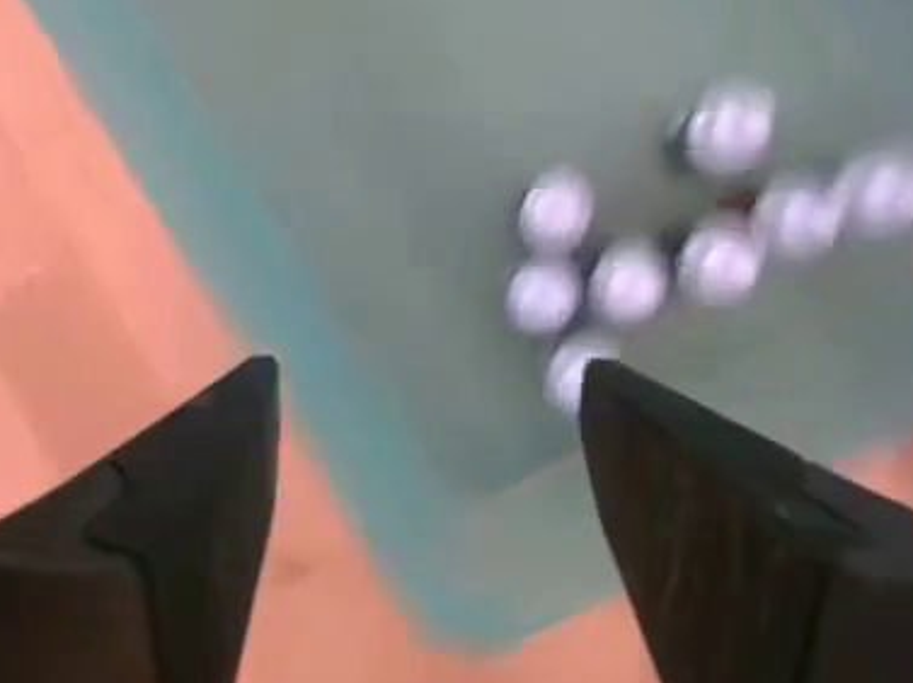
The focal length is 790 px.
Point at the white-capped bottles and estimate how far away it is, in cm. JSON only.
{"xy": [635, 277], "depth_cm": 21.6}
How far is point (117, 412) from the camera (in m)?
0.251
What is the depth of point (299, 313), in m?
0.241
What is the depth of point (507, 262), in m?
0.233
